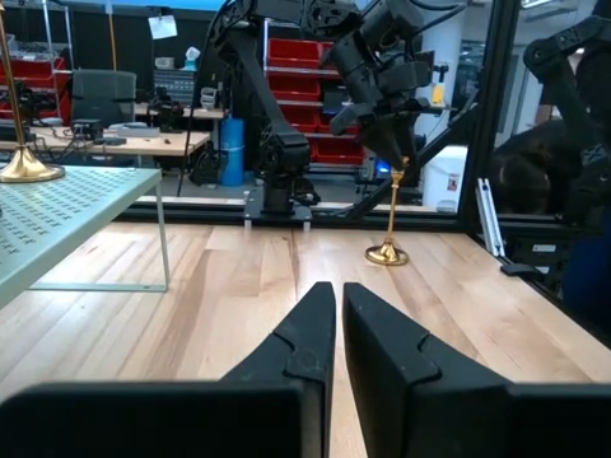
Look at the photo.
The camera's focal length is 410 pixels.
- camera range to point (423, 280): 58 cm
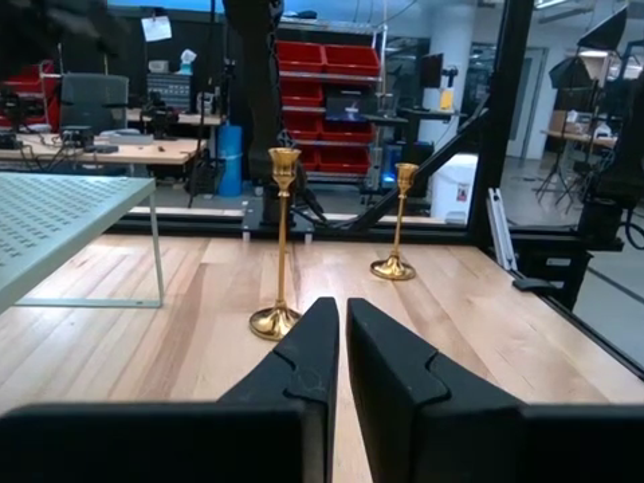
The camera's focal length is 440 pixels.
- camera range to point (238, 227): 75 cm
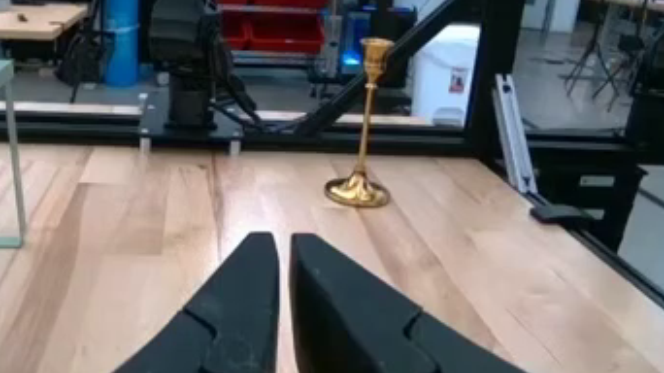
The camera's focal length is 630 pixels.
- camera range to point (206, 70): 72 cm
